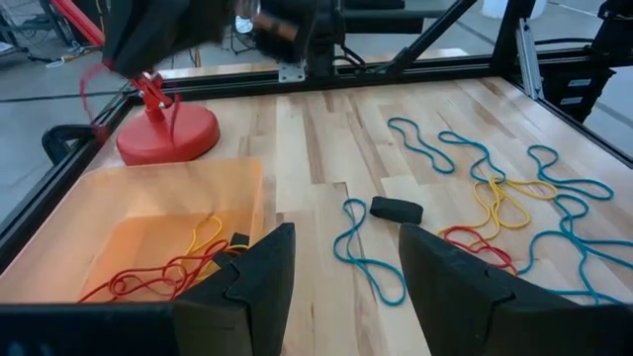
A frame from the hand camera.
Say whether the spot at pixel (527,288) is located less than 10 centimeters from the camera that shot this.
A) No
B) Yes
B)

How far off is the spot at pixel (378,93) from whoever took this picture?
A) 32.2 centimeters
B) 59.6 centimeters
B)

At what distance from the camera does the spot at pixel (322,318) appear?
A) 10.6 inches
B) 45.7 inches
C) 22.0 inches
A)

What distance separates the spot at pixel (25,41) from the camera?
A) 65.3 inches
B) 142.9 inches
B)

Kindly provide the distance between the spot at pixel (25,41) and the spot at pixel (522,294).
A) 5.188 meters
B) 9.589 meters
A)

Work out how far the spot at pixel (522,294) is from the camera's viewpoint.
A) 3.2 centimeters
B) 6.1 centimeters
B)

